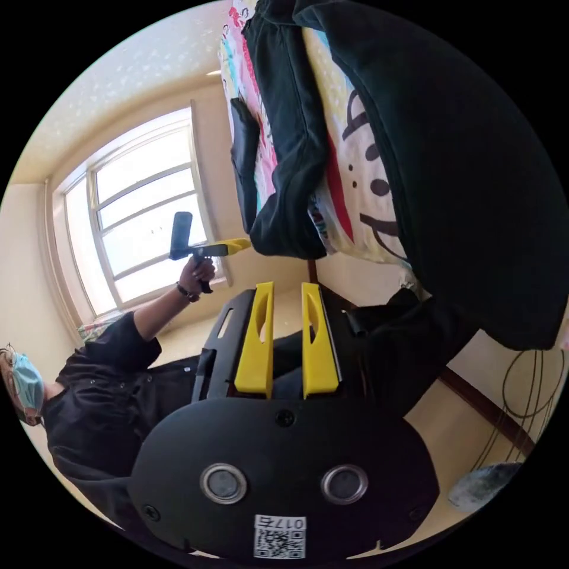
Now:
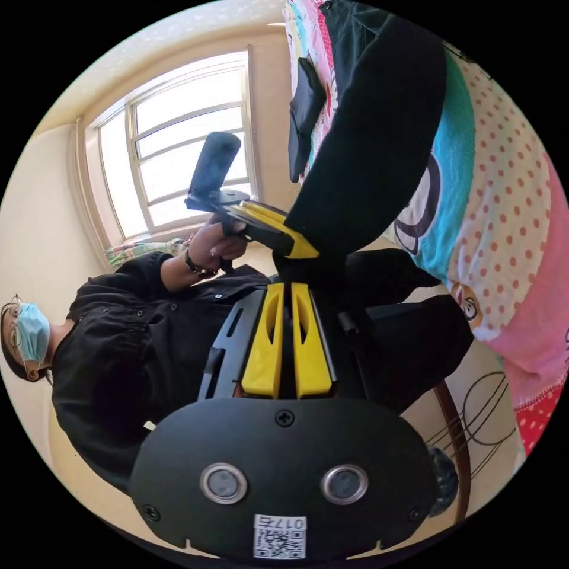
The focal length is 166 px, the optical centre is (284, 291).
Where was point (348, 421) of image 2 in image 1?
on the gripper
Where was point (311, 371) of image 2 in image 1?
moved
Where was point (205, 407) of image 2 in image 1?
on the gripper
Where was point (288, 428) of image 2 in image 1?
on the gripper
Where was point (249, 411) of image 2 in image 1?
on the gripper
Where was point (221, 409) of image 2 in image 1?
on the gripper
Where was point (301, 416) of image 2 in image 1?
on the gripper
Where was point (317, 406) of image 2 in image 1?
on the gripper
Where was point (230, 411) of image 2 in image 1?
on the gripper
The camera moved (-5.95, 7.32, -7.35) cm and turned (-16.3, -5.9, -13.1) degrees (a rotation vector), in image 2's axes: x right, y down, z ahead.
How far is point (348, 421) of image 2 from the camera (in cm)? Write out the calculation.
Match in image 1: it moves with the camera, so can't triangulate
Estimated depth ≈ 4.3 cm
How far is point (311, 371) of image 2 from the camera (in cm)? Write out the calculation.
Match in image 1: it moved, so can't triangulate
Estimated depth ≈ 6.5 cm
